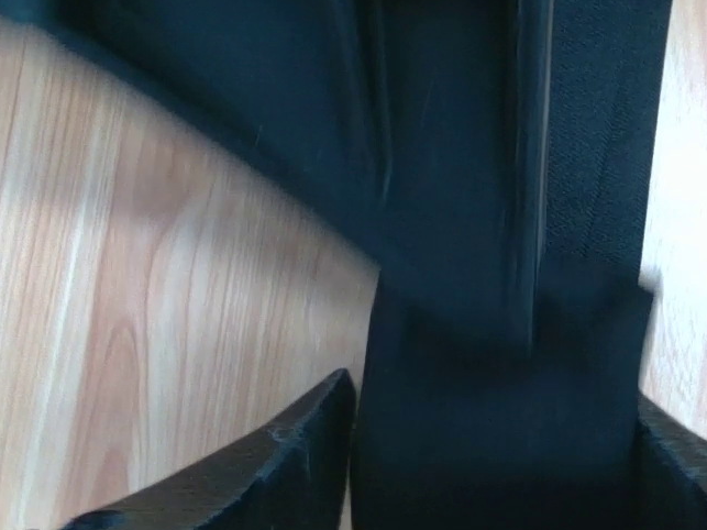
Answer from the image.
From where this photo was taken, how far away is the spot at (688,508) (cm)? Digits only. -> 8
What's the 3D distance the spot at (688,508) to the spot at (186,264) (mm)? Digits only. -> 117
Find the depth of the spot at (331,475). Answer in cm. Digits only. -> 13
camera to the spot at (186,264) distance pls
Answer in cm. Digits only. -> 16
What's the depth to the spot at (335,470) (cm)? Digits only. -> 13
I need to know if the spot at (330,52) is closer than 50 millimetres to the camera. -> no
